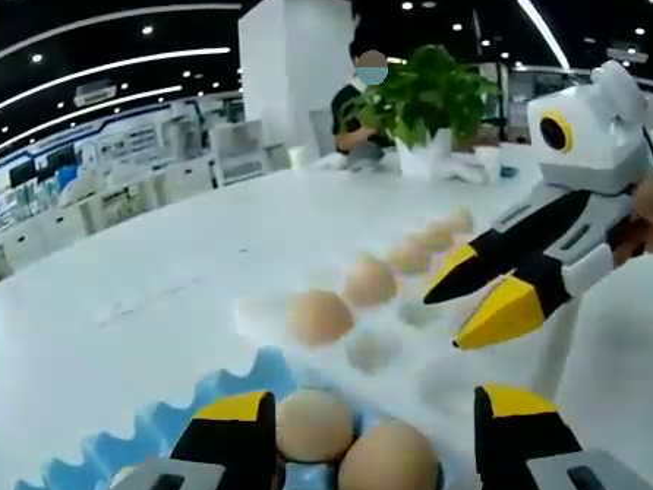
<question>What's the depth of the surface at 366,395 in this frame? Reply in plain English.</question>
<answer>The estimated depth of the surface at 366,395 from the camera is 14.8 centimetres.</answer>
<question>What's the depth of the surface at 120,116 in this frame? Reply in plain English.</question>
<answer>The estimated depth of the surface at 120,116 from the camera is 503.8 centimetres.</answer>
<question>What's the depth of the surface at 415,408 in this frame? Reply in plain English.</question>
<answer>The estimated depth of the surface at 415,408 from the camera is 13.4 centimetres.</answer>
<question>What's the depth of the surface at 210,15 in this frame? Reply in plain English.</question>
<answer>The estimated depth of the surface at 210,15 from the camera is 312.7 centimetres.</answer>
<question>What's the depth of the surface at 296,88 in this frame? Reply in plain English.</question>
<answer>The estimated depth of the surface at 296,88 from the camera is 294.5 centimetres.</answer>
<question>What's the depth of the surface at 239,278 in this frame? Reply in plain English.</question>
<answer>The estimated depth of the surface at 239,278 from the camera is 36.3 centimetres.</answer>
